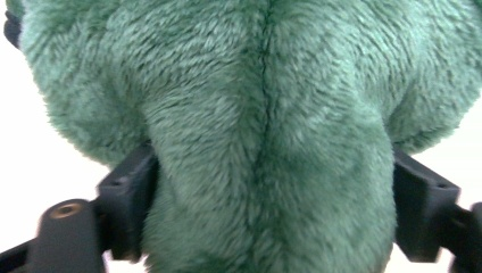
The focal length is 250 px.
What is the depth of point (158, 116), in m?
0.07
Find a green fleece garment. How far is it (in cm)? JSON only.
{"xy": [275, 91], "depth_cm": 6.7}
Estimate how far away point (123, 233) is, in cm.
6.6
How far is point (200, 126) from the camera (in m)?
0.07
